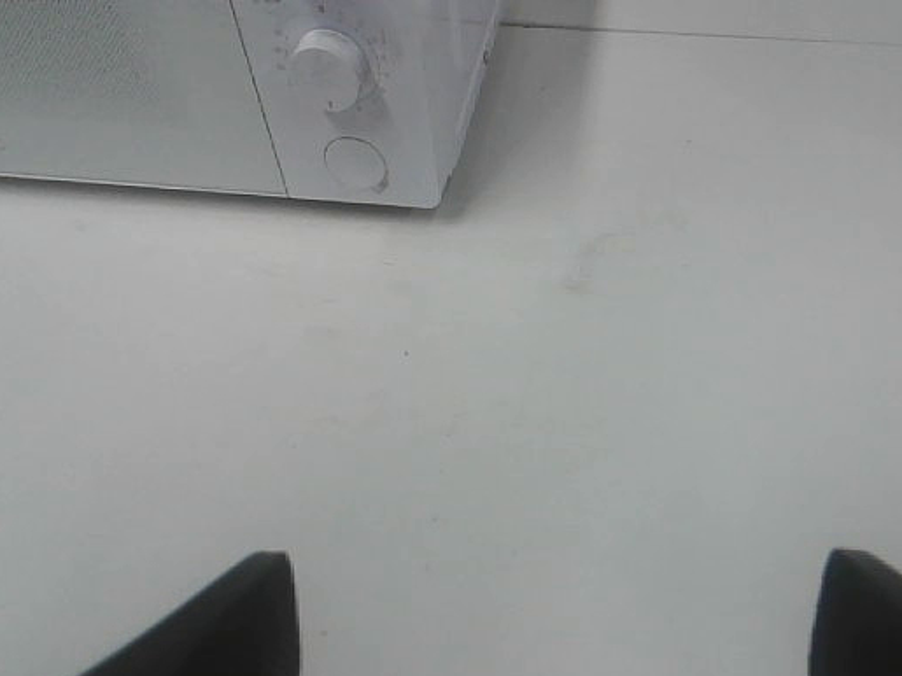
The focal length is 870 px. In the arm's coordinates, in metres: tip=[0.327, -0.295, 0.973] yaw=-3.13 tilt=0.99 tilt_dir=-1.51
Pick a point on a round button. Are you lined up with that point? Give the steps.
Round button: pixel (359, 167)
Where the gripper would land if it went straight down: below the picture
Offset right in the picture ≈ -0.116 m
Offset up in the picture ≈ 0.349 m
Picture right, in the arm's axes = (cos(yaw), sin(yaw)) = (cos(-3.13), sin(-3.13)) = (-1.000, -0.012)
Picture up, in the arm's axes = (-sin(yaw), cos(yaw)) = (0.012, -1.000)
Move = offset right × picture right + offset up × picture up = -0.116 × (-1.000, -0.012) + 0.349 × (0.012, -1.000) = (0.120, -0.348) m
Goal = tip + move = (0.327, -0.295) + (0.120, -0.348) = (0.447, -0.643) m
Length of the move = √(0.120² + (-0.348)²) = 0.368 m
Lined up (within 0.02 m)? 0.368 ≥ 0.02, so no
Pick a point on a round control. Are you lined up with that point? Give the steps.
Round control: pixel (328, 69)
Where the gripper would land if it went straight down: below the picture
Offset right in the picture ≈ -0.114 m
Offset up in the picture ≈ 0.338 m
Picture right, in the arm's axes = (cos(yaw), sin(yaw)) = (cos(-3.13), sin(-3.13)) = (-1.000, -0.012)
Picture up, in the arm's axes = (-sin(yaw), cos(yaw)) = (0.012, -1.000)
Move = offset right × picture right + offset up × picture up = -0.114 × (-1.000, -0.012) + 0.338 × (0.012, -1.000) = (0.118, -0.337) m
Goal = tip + move = (0.327, -0.295) + (0.118, -0.337) = (0.445, -0.632) m
Length of the move = √(0.118² + (-0.337)²) = 0.357 m
Lined up (within 0.02 m)? 0.357 ≥ 0.02, so no
